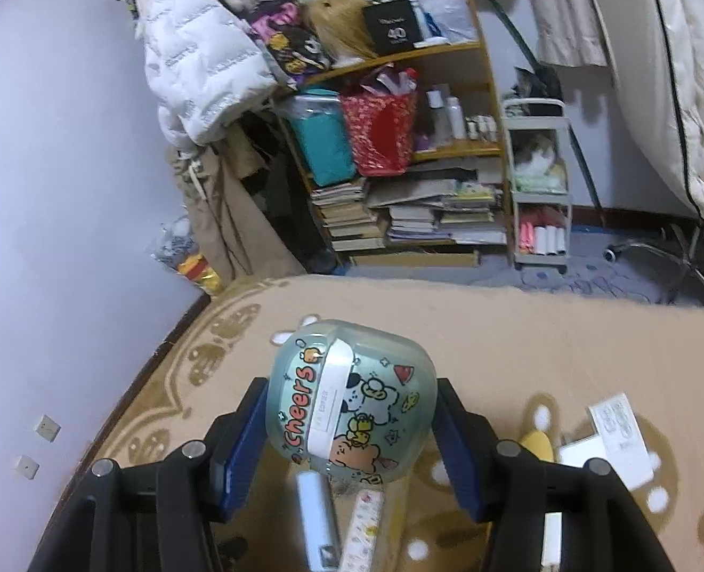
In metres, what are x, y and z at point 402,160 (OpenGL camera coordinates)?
(0.148, 0.367, -0.906)

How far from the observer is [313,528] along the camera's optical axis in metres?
0.249

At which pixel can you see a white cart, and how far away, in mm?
(538, 186), 828 mm

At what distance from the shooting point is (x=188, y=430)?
0.410 meters

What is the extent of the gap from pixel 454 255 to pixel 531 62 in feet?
2.527

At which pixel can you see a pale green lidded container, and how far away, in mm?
(352,399), 95 mm

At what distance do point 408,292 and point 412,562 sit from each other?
0.376 meters

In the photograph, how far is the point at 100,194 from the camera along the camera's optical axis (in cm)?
94.3

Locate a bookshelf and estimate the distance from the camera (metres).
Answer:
(458, 151), 0.905 metres

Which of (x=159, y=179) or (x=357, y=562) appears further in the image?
(x=159, y=179)

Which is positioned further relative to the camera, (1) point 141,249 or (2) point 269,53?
(1) point 141,249

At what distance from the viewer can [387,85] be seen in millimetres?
754

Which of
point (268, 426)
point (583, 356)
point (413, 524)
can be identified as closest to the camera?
point (268, 426)

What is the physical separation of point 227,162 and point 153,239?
0.452 meters

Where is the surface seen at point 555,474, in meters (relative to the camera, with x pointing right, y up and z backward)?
(0.054, -0.049, -0.064)

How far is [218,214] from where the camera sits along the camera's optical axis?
111.5cm

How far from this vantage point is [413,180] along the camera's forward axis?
108.0 centimetres

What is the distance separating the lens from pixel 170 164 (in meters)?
1.031

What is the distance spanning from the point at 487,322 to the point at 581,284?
764 mm

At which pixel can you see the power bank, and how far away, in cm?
[317,522], 25.4 cm

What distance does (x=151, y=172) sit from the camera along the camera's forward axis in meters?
1.111
